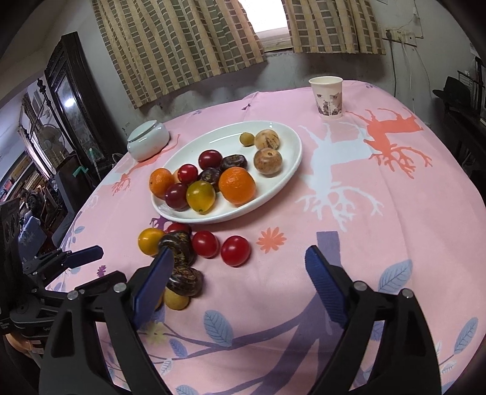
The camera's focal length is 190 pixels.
To shift a digital zoom from framing the small yellow fruit at [176, 302] to framing the paper cup, which horizontal direction must the view pan in the image, right or left?
right

If someone pokes the right side of the paper cup from the camera's perspective, does it slide closer or farther with respect to the small yellow fruit at [176, 302]?
closer

Once the picture is rotated 180 degrees, which would have the smaller top-origin y pixel value, the paper cup or the small yellow fruit at [176, 302]?
the small yellow fruit

